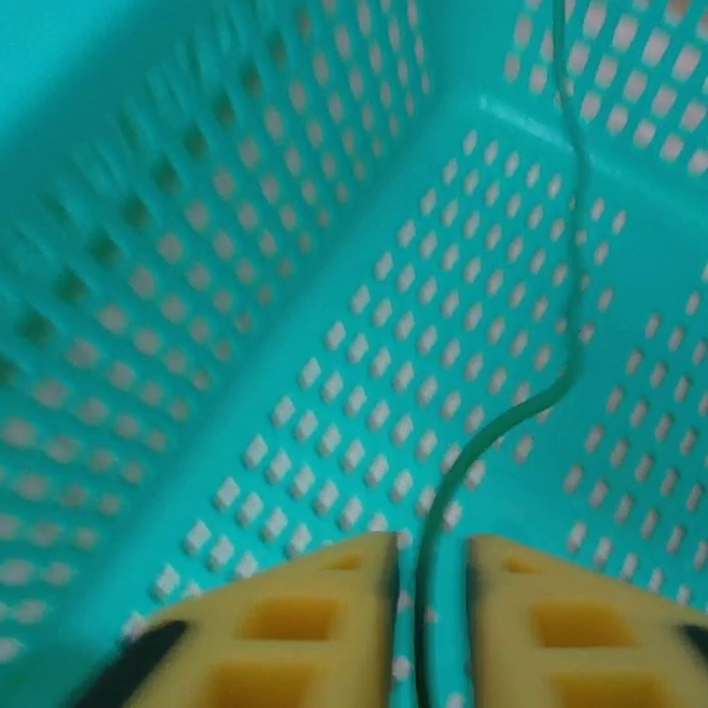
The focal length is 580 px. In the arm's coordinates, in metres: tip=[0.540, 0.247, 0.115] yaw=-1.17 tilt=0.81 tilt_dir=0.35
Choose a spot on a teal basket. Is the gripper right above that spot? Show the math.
Teal basket: at (261, 266)
Where the gripper would land: (418, 559)
Gap right in the image ~ -0.047 m
Gap up in the image ~ 0.081 m
Image right, in the arm's axes = (cos(yaw), sin(yaw)) = (cos(-1.17), sin(-1.17)) = (0.390, -0.921)
Image up, in the arm's axes = (-sin(yaw), cos(yaw)) = (0.921, 0.390)
Move = gap right * image right + gap up * image up = -0.047 * (0.390, -0.921) + 0.081 * (0.921, 0.390) = (0.056, 0.075) m
Target = tip + move = (0.540, 0.247) + (0.056, 0.075) = (0.596, 0.322) m
Length of the move = sqrt(0.056**2 + 0.075**2) = 0.094 m
Lined up (within 0.02 m)? 0.094 >= 0.02, so no
